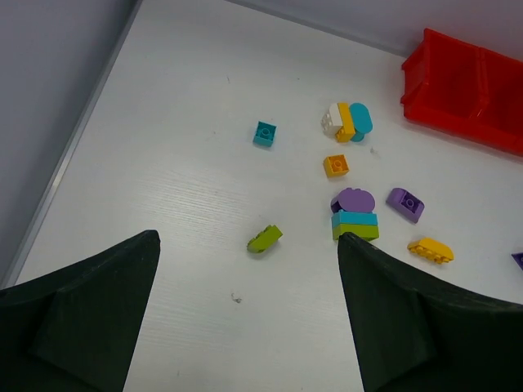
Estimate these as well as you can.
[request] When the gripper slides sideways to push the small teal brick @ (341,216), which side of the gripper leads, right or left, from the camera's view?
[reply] right
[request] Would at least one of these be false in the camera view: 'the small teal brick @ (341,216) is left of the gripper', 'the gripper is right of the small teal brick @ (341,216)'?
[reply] yes
